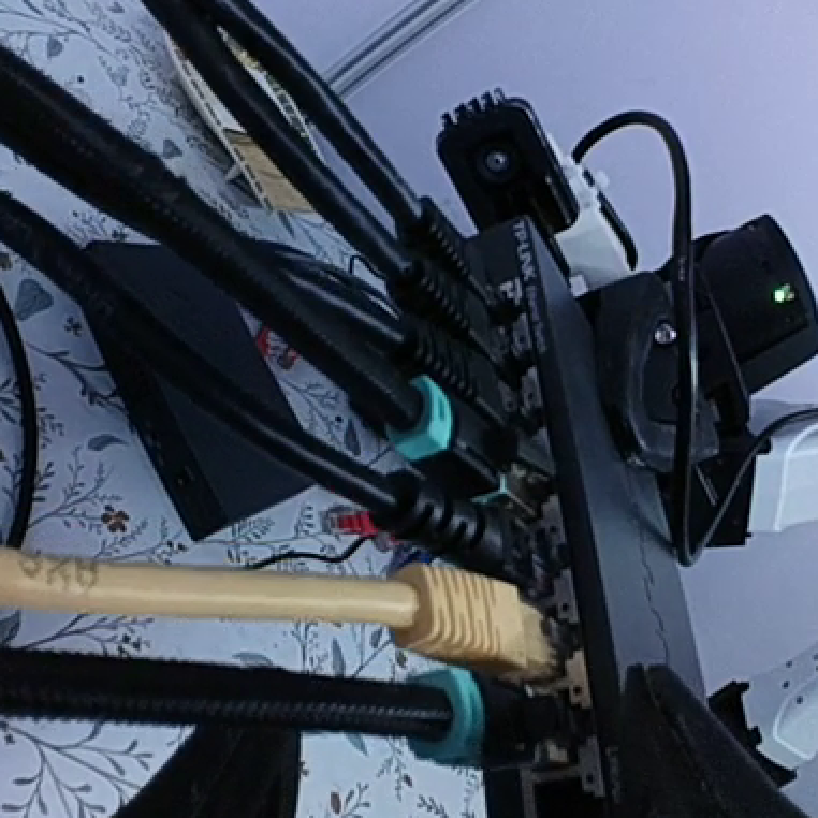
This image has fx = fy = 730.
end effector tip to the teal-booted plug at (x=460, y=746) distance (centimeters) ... 1.4
